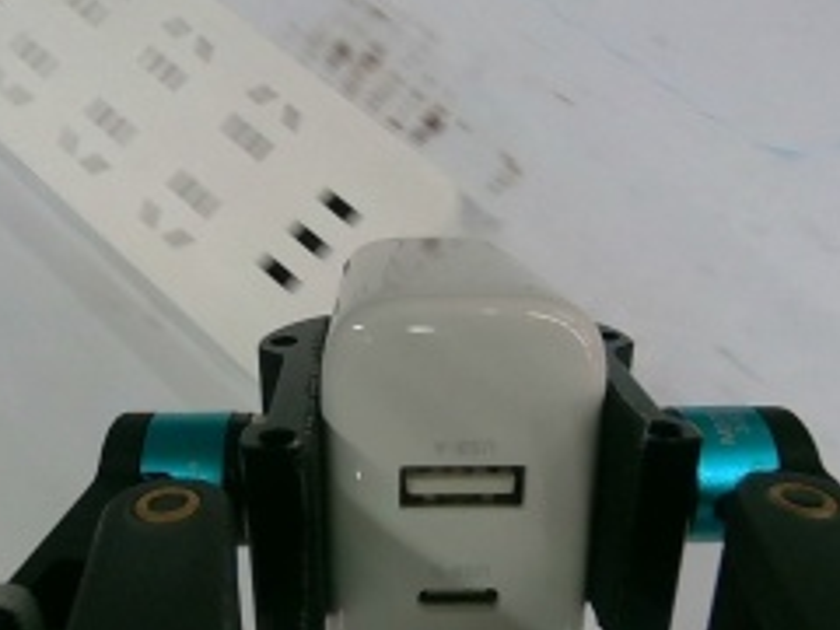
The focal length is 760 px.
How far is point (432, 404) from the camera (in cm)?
8.6
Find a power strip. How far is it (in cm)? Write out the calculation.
Position in the image: (201, 148)
Edges: (82, 220), (253, 30)
Span in pixels = √((253 - 82)² + (220 - 30)²) = 256 px
Physical span ≈ 8.5 cm
Depth = focal length × physical span / span in pixels = 760 × 8.5 / 256 = 25.2 cm
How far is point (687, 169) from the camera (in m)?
0.253
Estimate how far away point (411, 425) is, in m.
0.086
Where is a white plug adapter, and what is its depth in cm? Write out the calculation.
Position in the image: (463, 355)
Edges: (330, 477), (589, 477)
Span in pixels = 589 - 330 = 259 px
Physical span ≈ 3.0 cm
Depth = focal length × physical span / span in pixels = 760 × 3.0 / 259 = 8.8 cm
